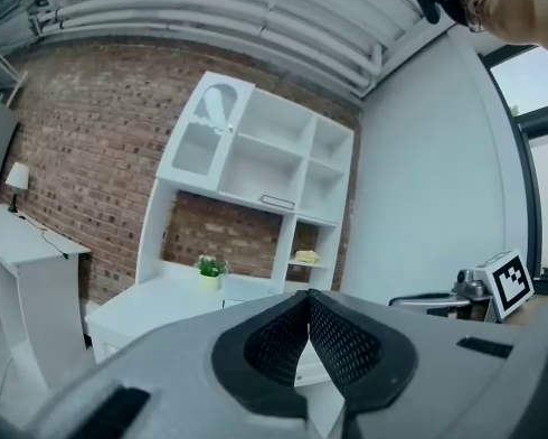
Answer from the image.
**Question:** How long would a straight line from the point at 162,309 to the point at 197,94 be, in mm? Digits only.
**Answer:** 1008

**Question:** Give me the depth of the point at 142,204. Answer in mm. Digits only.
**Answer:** 965

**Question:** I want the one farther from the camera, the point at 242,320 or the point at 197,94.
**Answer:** point at 197,94

